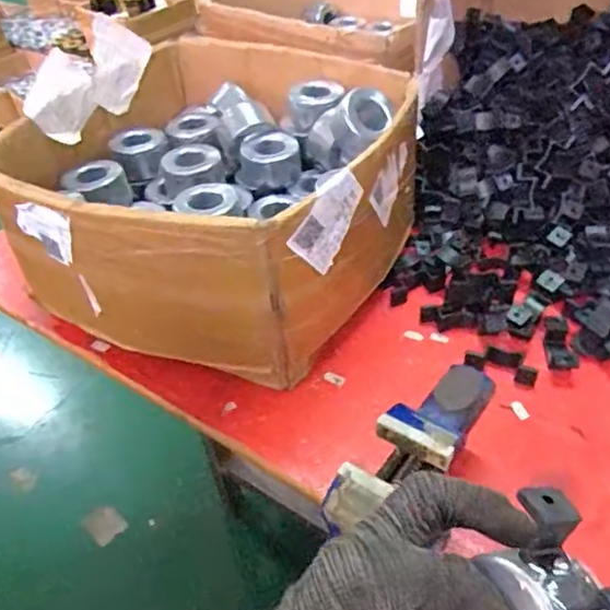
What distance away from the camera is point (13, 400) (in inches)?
61.45

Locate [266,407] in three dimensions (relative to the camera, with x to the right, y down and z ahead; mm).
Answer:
(-34, 91, 542)

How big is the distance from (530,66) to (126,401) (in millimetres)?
1169

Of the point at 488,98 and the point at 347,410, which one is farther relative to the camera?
the point at 488,98

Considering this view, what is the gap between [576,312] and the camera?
0.576 meters

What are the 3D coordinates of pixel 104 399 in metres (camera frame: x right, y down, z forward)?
(-0.492, 0.233, 1.513)

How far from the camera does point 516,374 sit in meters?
0.546

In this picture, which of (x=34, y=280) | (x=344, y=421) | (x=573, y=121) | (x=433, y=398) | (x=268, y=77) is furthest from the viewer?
(x=268, y=77)

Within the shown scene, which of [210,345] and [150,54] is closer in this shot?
[210,345]

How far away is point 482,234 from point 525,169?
88 mm

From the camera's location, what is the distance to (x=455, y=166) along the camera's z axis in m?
0.703

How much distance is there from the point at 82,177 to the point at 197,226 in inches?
9.40

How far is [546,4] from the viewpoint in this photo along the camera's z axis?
76.6 centimetres

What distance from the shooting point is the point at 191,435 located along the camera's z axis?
145.7 cm

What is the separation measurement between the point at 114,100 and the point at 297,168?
21.6 centimetres

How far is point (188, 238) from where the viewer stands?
466 millimetres

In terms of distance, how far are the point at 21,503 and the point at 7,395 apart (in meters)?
0.291

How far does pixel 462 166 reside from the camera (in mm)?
700

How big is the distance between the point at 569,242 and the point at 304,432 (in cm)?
33.7

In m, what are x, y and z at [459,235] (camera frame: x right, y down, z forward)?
(0.171, -0.076, 0.677)

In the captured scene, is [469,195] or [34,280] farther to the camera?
[469,195]

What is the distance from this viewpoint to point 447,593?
226 millimetres

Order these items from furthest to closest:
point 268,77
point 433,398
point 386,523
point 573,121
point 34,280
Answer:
point 268,77
point 573,121
point 34,280
point 433,398
point 386,523
